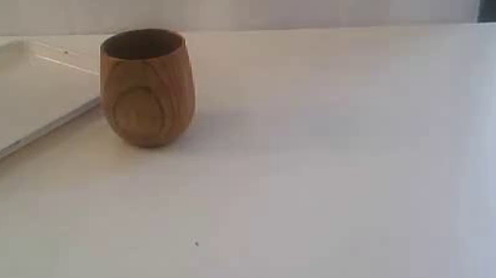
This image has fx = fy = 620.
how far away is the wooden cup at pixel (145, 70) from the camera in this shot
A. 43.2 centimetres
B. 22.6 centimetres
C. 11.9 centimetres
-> A.
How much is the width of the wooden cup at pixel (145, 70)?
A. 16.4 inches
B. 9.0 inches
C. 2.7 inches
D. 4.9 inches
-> C.
